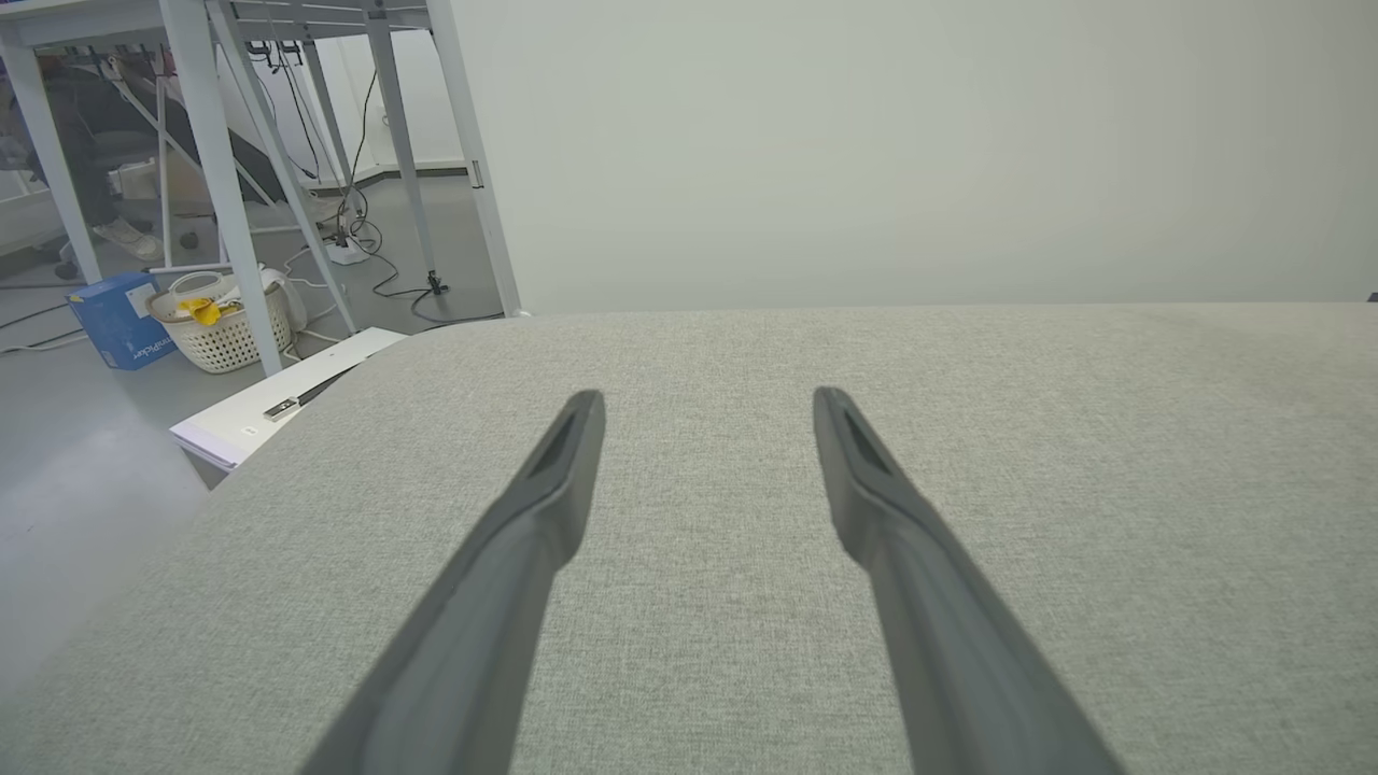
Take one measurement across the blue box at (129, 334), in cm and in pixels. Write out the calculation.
True span ≈ 19.4 cm
Opposite edges: (107, 279), (142, 366)
Apparent span = √((142 − 107)² + (366 − 279)²) = 94 px
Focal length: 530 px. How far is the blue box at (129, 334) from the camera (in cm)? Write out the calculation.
Depth = focal length × true span ÷ apparent span = 530 × 19.4 ÷ 94 = 109.4 cm
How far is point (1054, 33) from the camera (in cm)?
49.1
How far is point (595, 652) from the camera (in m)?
0.196
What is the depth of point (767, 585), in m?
0.214
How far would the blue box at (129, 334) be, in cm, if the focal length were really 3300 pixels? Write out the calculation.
Depth = focal length × true span ÷ apparent span = 3300 × 19.4 ÷ 94 = 681.1 cm
